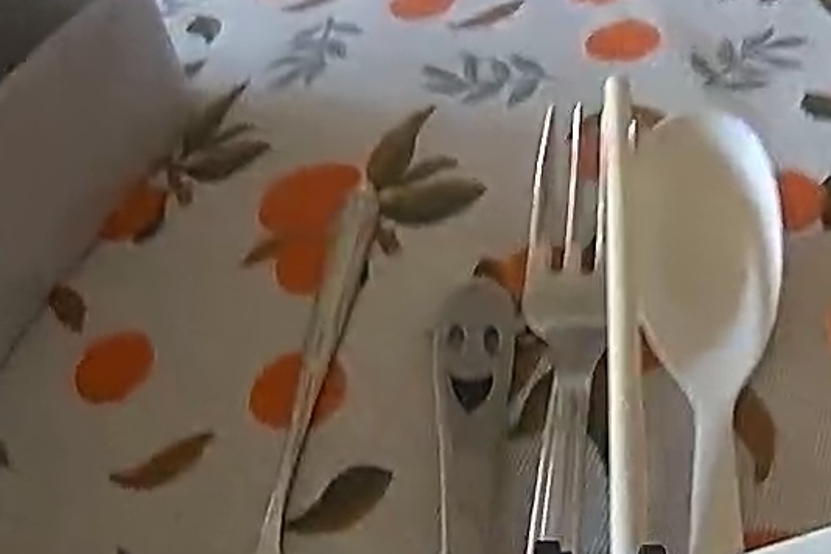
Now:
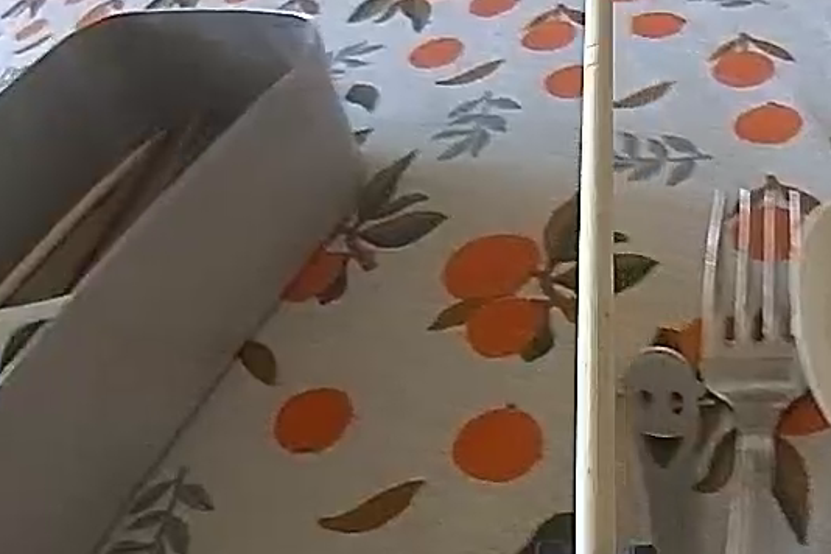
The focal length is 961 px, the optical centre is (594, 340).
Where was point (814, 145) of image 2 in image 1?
[671, 62]
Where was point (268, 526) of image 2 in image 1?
[61, 483]
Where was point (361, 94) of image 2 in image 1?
[203, 25]
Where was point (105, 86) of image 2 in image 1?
out of view
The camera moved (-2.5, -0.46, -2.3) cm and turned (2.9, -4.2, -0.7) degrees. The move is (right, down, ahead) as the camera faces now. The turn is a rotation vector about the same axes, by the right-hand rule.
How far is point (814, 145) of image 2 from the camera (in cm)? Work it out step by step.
Same point in image 1: (671, 62)
Lens distortion: too large to triangulate
Estimated depth ~ 27.8 cm
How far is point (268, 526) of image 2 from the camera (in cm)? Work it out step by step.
Same point in image 1: (61, 483)
Lens distortion: too large to triangulate
Estimated depth ~ 20.8 cm
